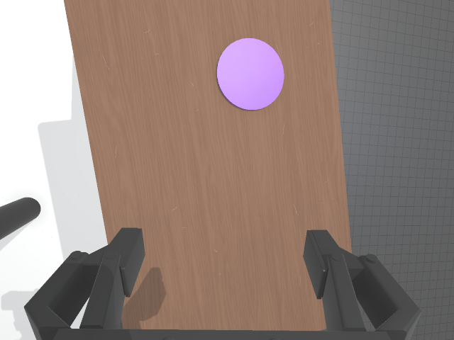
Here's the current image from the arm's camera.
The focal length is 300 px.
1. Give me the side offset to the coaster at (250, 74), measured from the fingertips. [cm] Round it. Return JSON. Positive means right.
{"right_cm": 3}
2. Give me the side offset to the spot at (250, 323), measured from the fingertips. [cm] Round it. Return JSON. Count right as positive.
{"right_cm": 4}
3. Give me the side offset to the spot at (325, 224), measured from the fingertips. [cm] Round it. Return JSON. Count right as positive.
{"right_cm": 15}
